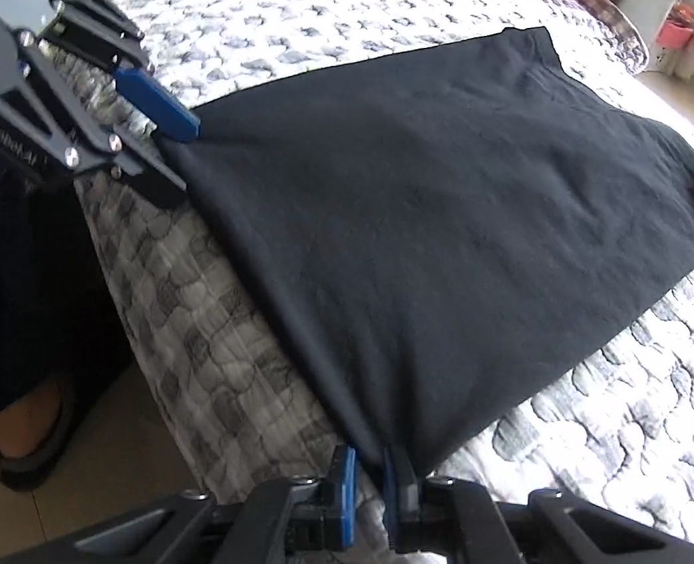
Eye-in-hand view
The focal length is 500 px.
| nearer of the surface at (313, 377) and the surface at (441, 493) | The surface at (441, 493). |
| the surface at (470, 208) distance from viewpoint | 22.6 centimeters. |
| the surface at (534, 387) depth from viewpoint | 17.5 centimeters. |
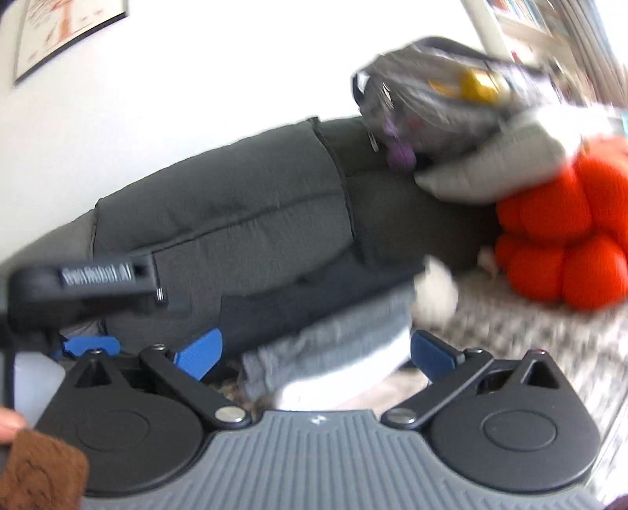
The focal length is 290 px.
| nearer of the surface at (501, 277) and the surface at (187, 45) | The surface at (501, 277). |
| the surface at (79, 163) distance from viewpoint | 59.8 centimeters. |
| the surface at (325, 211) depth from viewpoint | 54.7 centimeters. |
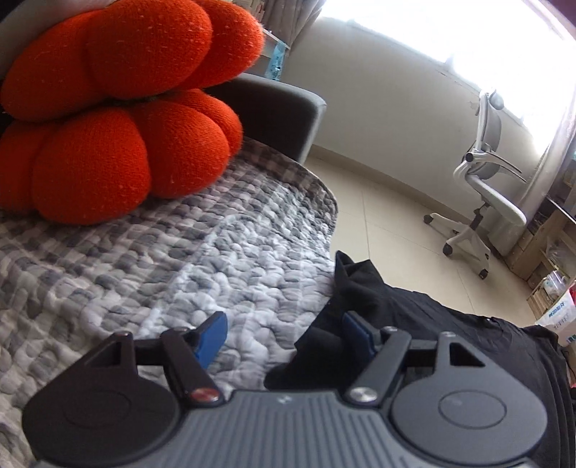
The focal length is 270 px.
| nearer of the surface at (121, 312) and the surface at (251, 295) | The surface at (121, 312). |
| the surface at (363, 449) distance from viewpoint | 4.3 centimeters. |
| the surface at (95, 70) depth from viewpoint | 14.9 centimeters. |
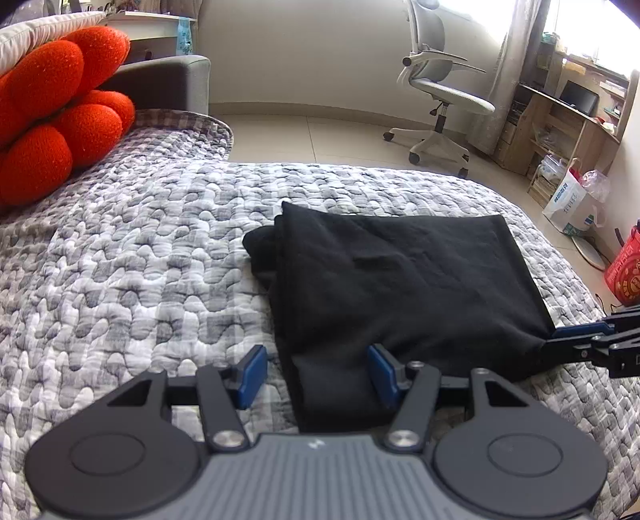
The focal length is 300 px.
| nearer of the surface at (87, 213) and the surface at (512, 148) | The surface at (87, 213). |
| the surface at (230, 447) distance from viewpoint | 5.5 centimeters. |
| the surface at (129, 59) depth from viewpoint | 110.1 centimeters. |
